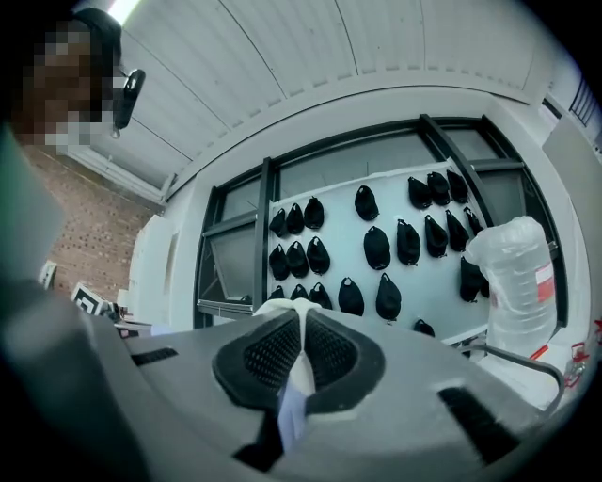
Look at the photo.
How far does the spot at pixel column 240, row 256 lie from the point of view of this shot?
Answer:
1391 millimeters
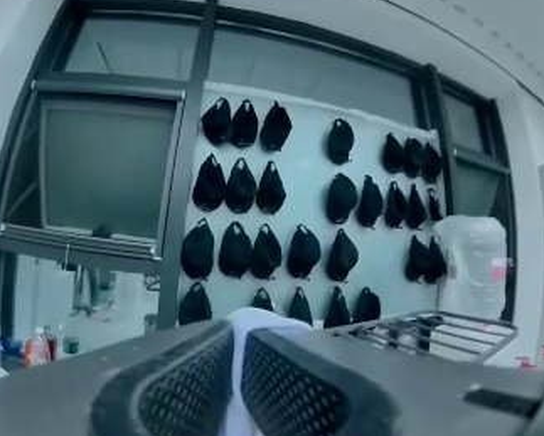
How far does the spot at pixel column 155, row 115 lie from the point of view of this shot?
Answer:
1164 millimeters
